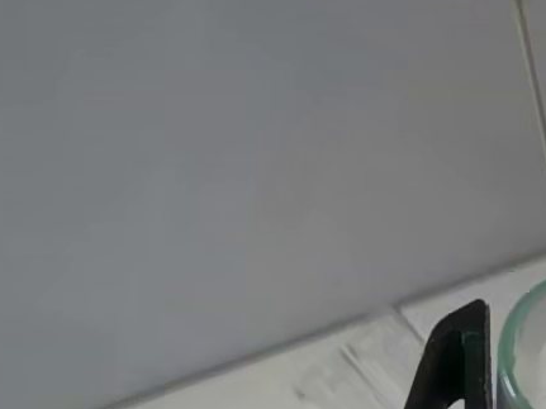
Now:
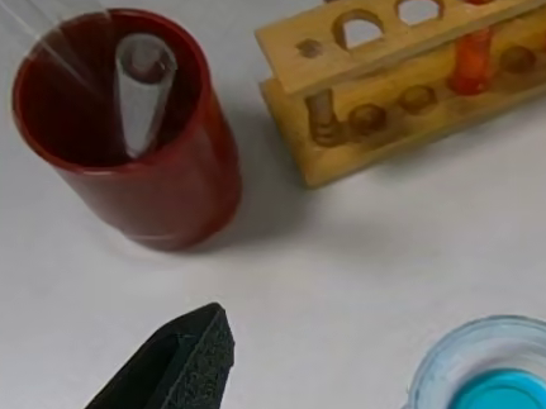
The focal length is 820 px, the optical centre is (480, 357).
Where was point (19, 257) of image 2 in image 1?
out of view
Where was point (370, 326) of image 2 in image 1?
out of view
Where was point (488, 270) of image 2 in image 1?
out of view
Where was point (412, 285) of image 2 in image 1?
out of view
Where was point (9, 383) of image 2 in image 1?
out of view
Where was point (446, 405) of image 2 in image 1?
out of view
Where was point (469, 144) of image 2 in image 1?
out of view
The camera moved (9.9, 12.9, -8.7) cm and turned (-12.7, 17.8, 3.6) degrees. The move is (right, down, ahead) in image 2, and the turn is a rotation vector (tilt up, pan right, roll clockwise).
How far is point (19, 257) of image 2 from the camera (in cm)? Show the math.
Match in image 1: out of view, so can't triangulate
Depth ≈ 41.3 cm
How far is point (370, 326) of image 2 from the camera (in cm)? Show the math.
Match in image 1: out of view, so can't triangulate
Depth ≈ 41.1 cm
